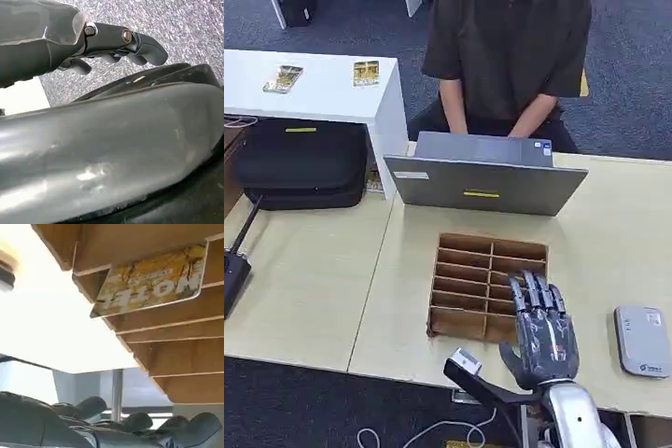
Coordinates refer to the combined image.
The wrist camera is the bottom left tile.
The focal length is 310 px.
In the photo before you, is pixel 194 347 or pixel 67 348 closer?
pixel 194 347

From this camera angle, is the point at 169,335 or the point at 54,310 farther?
the point at 54,310

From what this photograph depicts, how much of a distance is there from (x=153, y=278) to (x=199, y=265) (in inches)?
0.86

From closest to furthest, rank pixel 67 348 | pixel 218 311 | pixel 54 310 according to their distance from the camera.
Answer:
pixel 218 311
pixel 54 310
pixel 67 348

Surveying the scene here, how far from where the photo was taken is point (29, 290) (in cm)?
38.8

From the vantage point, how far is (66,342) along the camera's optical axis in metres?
0.59

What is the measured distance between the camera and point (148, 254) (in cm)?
15.1

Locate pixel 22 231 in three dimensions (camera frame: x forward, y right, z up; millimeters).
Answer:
(282, -77, 91)

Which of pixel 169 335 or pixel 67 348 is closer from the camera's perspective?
pixel 169 335

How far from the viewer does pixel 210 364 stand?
214 mm

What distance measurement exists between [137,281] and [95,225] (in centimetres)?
5.6

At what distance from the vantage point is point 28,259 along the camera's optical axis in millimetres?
324

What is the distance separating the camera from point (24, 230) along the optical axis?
0.28 metres

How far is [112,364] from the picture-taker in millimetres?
738

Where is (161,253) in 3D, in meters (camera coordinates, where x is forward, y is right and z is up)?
(0.149, 0.024, 0.039)

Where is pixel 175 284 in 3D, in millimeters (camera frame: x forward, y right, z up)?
(129, 27, 21)

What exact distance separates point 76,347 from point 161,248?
490 mm

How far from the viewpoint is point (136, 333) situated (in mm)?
212

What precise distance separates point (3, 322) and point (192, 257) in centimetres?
41.7

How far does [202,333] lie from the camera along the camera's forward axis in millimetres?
192

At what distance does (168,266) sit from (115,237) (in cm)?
4.1

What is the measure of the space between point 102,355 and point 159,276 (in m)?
0.53

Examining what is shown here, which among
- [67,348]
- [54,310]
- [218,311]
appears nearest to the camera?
[218,311]
